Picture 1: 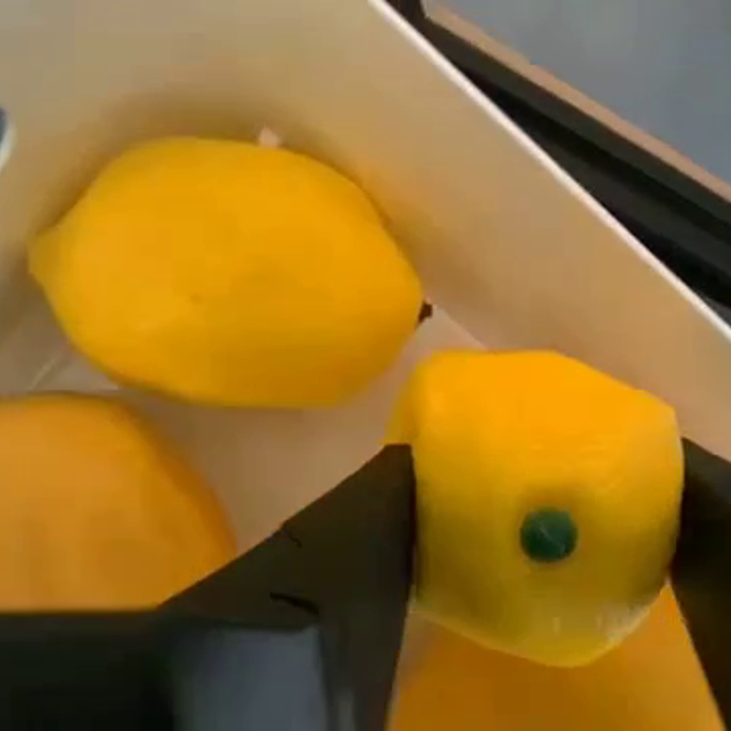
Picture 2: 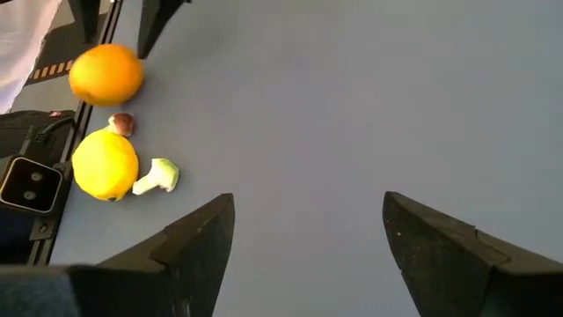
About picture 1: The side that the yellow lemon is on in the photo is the right.
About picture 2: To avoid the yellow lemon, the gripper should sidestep right.
